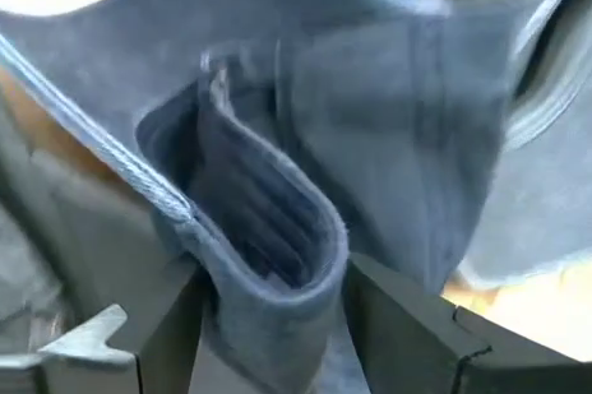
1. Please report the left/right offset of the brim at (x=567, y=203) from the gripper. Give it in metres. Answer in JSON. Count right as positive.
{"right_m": 0.173}
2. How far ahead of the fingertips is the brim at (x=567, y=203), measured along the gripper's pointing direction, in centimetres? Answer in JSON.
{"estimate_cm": 12.1}
